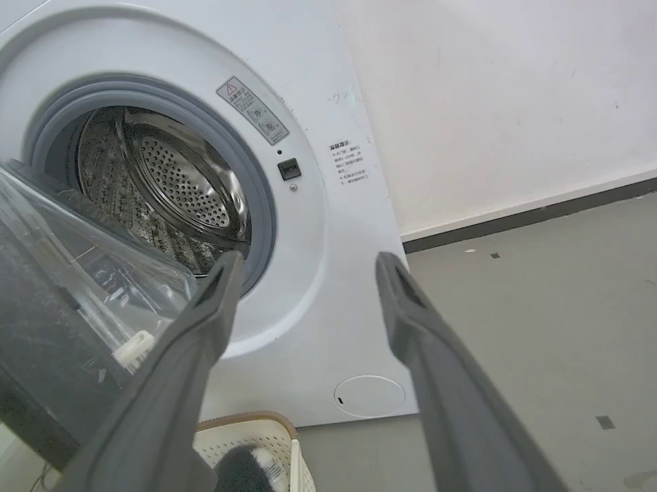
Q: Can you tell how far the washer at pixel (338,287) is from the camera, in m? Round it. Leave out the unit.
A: 0.44
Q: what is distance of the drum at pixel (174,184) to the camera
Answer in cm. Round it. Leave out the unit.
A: 78
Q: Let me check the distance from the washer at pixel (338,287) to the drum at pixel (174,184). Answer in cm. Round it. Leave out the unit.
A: 55
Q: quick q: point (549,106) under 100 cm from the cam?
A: Yes.
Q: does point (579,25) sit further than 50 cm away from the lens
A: Yes.
